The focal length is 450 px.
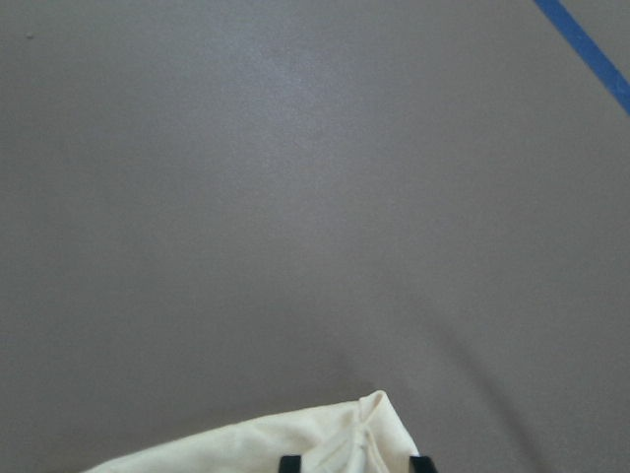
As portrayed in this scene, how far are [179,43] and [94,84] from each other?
0.144 ft

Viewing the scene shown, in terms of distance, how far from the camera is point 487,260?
0.194 metres

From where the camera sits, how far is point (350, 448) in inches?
6.78

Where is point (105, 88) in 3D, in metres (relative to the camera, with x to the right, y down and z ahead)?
(-0.098, -0.069, 0.213)

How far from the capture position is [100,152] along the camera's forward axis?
8.15 inches

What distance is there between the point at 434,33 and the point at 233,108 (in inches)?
3.96

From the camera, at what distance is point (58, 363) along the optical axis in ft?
0.619

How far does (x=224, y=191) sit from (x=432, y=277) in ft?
0.320

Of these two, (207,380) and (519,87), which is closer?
(207,380)

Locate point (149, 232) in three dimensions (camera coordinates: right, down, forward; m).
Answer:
(-0.073, -0.001, 0.199)

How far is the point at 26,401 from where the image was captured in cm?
18.6

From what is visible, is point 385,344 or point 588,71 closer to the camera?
point 385,344

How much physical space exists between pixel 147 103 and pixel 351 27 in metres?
0.103

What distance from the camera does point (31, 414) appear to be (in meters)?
0.185

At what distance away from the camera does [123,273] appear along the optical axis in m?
0.196

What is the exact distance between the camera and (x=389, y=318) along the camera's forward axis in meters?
0.190

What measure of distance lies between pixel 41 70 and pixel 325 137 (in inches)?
5.47

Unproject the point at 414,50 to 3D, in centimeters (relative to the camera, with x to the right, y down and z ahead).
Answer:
(4.6, -8.6, 21.3)

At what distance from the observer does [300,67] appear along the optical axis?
0.697 ft

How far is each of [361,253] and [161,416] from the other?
4.13 inches

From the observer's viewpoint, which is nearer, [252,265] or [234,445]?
[234,445]
